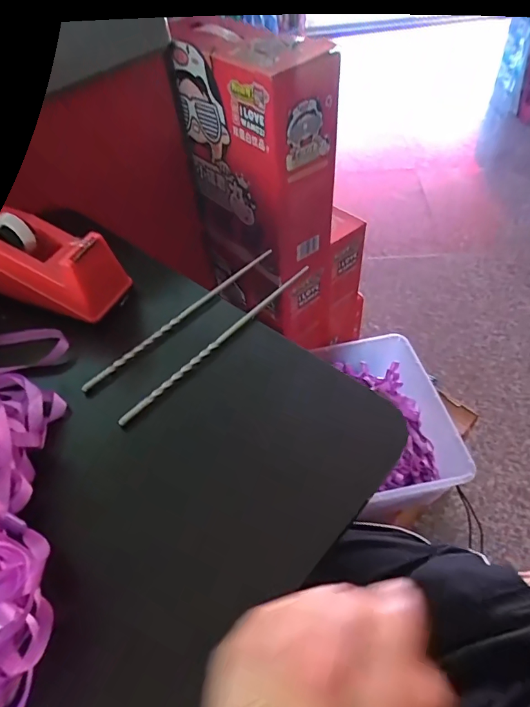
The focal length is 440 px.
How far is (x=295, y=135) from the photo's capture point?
52.4 centimetres

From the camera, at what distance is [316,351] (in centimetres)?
83.4

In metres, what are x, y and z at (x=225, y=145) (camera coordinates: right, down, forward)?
(-0.054, -0.285, 0.601)

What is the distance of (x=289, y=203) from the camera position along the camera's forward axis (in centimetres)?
60.0

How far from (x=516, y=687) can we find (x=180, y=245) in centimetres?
75.6

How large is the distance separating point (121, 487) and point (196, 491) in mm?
59

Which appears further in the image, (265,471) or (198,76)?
(198,76)

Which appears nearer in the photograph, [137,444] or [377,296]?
[137,444]

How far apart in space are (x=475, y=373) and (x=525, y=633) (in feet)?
3.537

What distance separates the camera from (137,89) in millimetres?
640

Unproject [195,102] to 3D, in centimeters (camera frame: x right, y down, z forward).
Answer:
(-9.6, -34.9, 60.9)

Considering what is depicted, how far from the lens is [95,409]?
0.351 meters

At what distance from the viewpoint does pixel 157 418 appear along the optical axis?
1.140 ft

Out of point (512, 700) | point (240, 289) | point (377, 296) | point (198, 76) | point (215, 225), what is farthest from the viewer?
point (377, 296)

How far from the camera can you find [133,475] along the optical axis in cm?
34.6

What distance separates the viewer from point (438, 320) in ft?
4.754

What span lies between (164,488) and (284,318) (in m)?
0.476

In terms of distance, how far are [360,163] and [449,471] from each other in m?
1.777

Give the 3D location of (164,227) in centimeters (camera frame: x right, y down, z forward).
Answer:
(-18.6, -23.3, 81.2)

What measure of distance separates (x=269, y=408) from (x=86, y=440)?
5.75 inches

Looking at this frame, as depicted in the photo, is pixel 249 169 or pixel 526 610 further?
pixel 249 169

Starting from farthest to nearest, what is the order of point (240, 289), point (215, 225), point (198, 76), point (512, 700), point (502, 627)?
point (240, 289)
point (215, 225)
point (198, 76)
point (502, 627)
point (512, 700)

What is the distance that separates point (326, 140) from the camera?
0.561 meters
